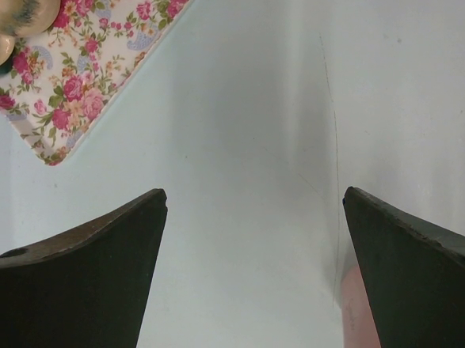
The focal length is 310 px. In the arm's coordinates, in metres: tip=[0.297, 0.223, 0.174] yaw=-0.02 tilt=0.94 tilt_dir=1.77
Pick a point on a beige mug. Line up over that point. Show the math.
Beige mug: pixel (30, 0)
Going straight down, the gripper lands at: (302, 180)
Offset right in the image ≈ -0.265 m
Offset up in the image ≈ 0.184 m
Image right, in the arm's axes = (cos(yaw), sin(yaw)) = (cos(-0.02), sin(-0.02)) = (1.000, -0.020)
Image up, in the arm's axes = (-sin(yaw), cos(yaw)) = (0.020, 1.000)
Move = offset right × image right + offset up × image up = -0.265 × (1.000, -0.020) + 0.184 × (0.020, 1.000) = (-0.261, 0.189) m
Target = tip + move = (0.297, 0.223) + (-0.261, 0.189) = (0.036, 0.412) m
Distance to move = √((-0.261)² + 0.189²) = 0.322 m
Lined up already (within 0.02 m)? 0.322 ≥ 0.02, so no
